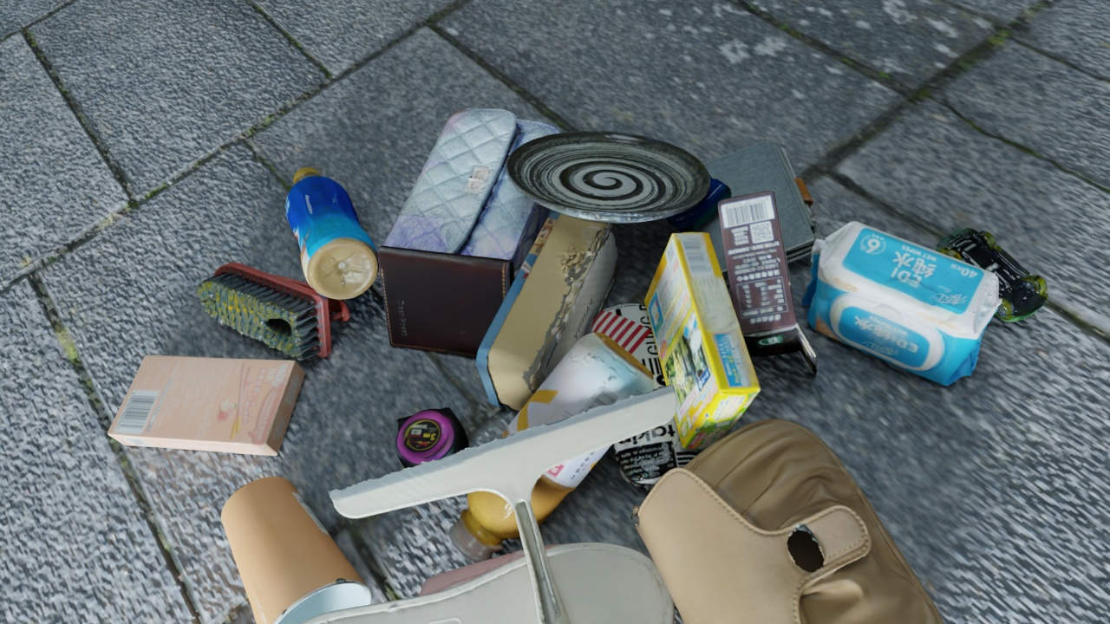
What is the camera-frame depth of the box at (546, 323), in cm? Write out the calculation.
Opposite edges: (597, 222), (502, 406)
Real size across the view ≈ 17.3 cm
Size in pixels = √((597 - 502)² + (406 - 222)²) = 207 px
Focal length ≈ 800 px
Distance = focal length × real size / size in pixels = 800 × 17.3 / 207 = 66.9 cm
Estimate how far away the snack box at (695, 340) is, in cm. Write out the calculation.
Opposite edges: (672, 233), (722, 436)
Real size across the view ≈ 15.4 cm
Size in pixels = √((722 - 672)² + (436 - 233)²) = 209 px
Distance = focal length × real size / size in pixels = 800 × 15.4 / 209 = 58.9 cm
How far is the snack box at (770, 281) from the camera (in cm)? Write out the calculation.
Opposite edges: (766, 191), (812, 373)
Real size across the view ≈ 14.4 cm
Size in pixels = √((812 - 766)² + (373 - 191)²) = 188 px
Distance = focal length × real size / size in pixels = 800 × 14.4 / 188 = 61.3 cm
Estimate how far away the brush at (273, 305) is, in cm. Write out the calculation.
Opposite edges: (199, 284), (332, 348)
Real size across the view ≈ 13.9 cm
Size in pixels = √((332 - 199)² + (348 - 284)²) = 148 px
Distance = focal length × real size / size in pixels = 800 × 13.9 / 148 = 75.1 cm
